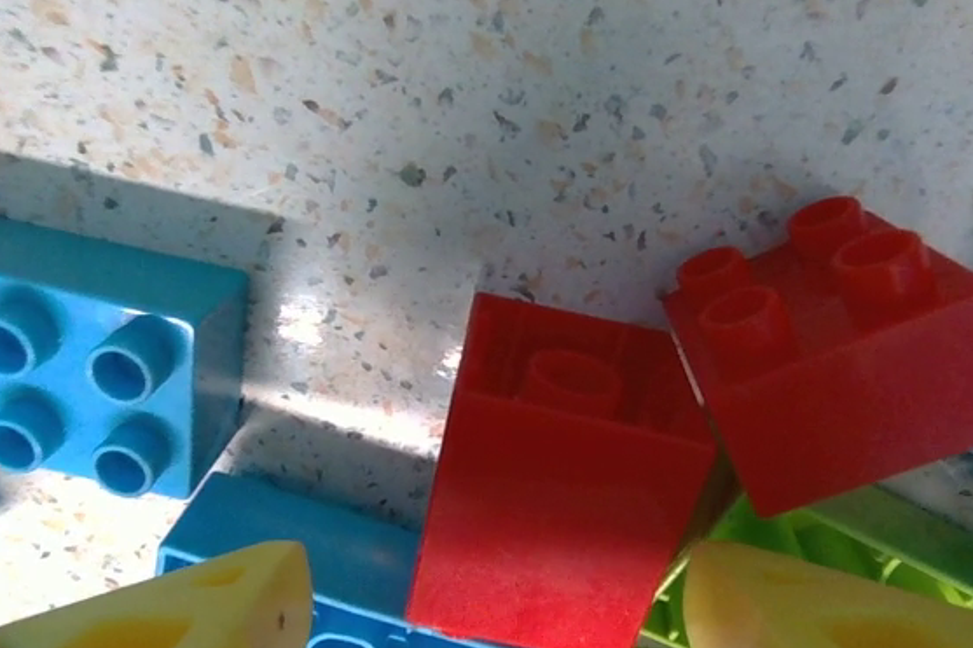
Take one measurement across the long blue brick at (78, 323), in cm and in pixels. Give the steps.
Physical size ~ 3.5 cm
Endpoints: (46, 467), (97, 240)
Size in pixels = sqrt((97 - 46)**2 + (467 - 240)**2) = 233 px
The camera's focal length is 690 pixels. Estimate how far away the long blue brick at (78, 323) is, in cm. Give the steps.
Distance from the camera = focal length * physical size / size in pixels = 690 * 3.5 / 233 = 10.4 cm
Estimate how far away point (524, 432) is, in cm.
8.0
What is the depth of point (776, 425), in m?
0.077
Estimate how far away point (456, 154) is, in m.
0.098
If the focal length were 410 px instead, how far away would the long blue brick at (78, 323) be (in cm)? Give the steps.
Distance from the camera = focal length * physical size / size in pixels = 410 * 3.5 / 233 = 6.2 cm
